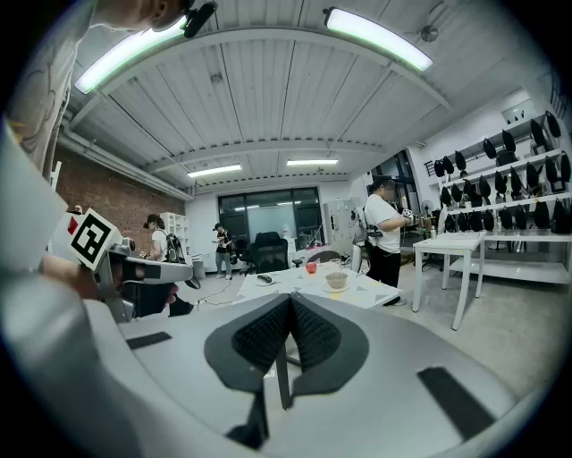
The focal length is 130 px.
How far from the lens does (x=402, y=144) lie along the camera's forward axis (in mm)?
2271

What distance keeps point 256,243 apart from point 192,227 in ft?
11.33

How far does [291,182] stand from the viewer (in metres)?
4.41

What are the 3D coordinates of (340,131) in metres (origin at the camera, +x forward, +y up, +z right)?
(2.305, 1.919, 1.013)

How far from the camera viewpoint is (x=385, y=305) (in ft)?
4.28

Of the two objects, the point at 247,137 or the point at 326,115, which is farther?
the point at 247,137

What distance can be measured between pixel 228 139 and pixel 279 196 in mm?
2653

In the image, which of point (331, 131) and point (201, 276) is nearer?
point (331, 131)

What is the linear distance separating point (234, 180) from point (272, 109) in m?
2.78

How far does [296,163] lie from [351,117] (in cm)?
142.4

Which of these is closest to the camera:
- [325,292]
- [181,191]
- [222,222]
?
[325,292]

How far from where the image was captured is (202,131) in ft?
5.80

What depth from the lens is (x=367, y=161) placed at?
3.50 metres

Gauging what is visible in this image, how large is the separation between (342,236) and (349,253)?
607mm

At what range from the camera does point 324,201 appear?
4.54 meters

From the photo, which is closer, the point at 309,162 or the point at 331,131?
the point at 331,131

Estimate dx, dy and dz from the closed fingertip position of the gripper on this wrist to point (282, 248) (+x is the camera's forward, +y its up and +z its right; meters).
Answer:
(1.682, -0.231, -0.085)

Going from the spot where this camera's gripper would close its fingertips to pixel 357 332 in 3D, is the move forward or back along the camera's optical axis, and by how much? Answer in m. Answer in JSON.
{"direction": "back", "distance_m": 0.048}

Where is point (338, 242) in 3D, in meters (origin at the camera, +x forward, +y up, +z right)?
(4.043, -0.493, 1.506)

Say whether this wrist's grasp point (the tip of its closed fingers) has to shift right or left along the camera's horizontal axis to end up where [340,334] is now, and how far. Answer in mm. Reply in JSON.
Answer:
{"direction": "right", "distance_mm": 34}

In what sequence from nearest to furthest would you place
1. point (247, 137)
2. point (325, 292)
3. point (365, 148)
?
point (325, 292) → point (247, 137) → point (365, 148)

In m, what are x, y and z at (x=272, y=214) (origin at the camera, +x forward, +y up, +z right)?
(4.542, 0.434, -0.599)

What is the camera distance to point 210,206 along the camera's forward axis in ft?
13.22

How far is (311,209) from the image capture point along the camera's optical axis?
4.73m

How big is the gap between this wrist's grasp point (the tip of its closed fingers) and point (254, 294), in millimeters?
670

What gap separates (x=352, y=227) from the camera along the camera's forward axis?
4.12 m

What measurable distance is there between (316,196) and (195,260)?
4.38 m
